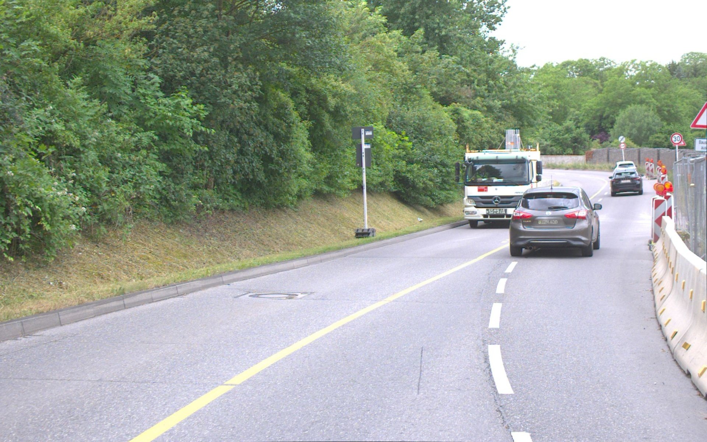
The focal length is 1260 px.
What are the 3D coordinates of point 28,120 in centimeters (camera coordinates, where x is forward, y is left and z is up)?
(1873, 479, 141)

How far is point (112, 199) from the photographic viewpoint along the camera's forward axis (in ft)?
71.4

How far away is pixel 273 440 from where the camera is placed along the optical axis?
7.81 metres

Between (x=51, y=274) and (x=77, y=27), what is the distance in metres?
5.06

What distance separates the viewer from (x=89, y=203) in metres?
20.7

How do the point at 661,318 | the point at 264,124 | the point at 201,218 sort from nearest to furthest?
the point at 661,318
the point at 201,218
the point at 264,124

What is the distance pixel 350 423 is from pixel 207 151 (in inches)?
698

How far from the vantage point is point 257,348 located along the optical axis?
1203 centimetres

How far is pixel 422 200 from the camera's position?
47.5 metres

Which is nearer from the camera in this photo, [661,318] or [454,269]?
[661,318]

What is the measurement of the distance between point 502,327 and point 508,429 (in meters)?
5.84

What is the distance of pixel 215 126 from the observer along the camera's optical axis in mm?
24563

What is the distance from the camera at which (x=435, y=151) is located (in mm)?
47669

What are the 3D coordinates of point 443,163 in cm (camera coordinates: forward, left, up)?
(4978, -364, 207)

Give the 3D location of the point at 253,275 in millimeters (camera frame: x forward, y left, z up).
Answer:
(20914, 1620, -974)

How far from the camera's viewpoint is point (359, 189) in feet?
127

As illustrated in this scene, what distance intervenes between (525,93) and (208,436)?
53747 millimetres

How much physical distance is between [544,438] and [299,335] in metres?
5.46

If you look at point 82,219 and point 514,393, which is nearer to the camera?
point 514,393

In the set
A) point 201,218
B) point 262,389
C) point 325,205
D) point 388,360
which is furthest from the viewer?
point 325,205

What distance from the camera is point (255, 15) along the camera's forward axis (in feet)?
88.1

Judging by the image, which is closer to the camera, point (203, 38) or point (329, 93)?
point (203, 38)

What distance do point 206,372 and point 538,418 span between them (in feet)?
10.1
